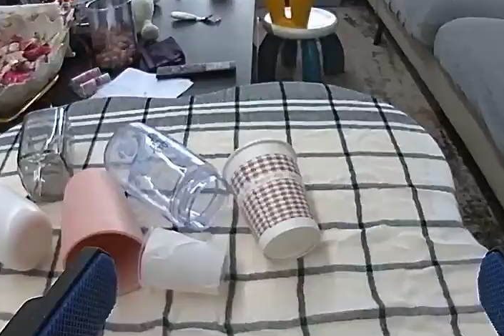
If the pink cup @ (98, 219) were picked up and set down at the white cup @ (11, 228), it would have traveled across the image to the left.
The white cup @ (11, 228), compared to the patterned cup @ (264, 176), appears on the left side in the image.
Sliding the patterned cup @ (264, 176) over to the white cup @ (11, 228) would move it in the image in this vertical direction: down.
